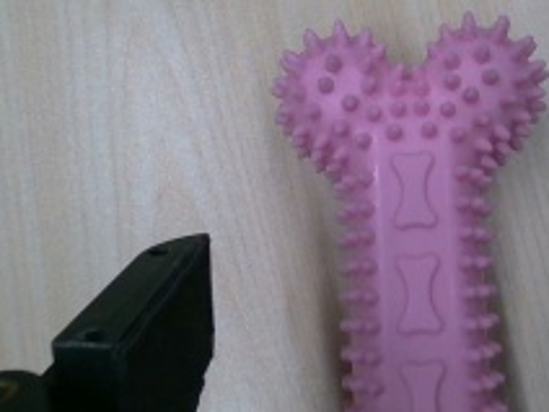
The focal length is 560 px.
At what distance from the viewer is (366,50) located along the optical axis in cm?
11.7

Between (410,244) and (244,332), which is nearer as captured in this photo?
(410,244)

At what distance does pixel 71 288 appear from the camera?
0.494 ft

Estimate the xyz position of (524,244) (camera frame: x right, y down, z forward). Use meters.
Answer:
(0.061, 0.009, 0.130)

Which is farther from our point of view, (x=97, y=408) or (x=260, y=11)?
(x=260, y=11)

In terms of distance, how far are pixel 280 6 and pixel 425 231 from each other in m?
0.076

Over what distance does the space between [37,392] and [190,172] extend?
8.8 cm

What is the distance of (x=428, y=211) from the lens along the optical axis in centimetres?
10.9

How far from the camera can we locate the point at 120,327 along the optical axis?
0.070 m

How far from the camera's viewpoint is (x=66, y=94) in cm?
15.8

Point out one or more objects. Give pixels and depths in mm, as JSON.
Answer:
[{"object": "pink spiked bone toy", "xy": [418, 307], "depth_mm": 106}]

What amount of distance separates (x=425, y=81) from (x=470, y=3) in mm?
42

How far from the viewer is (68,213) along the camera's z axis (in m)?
0.154

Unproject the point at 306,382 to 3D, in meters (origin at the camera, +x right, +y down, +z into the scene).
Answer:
(0.008, 0.043, 0.136)

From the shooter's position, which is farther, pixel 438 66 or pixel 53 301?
pixel 53 301

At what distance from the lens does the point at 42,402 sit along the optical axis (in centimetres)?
6.5

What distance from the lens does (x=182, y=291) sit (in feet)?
0.276

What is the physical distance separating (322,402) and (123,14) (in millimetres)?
114
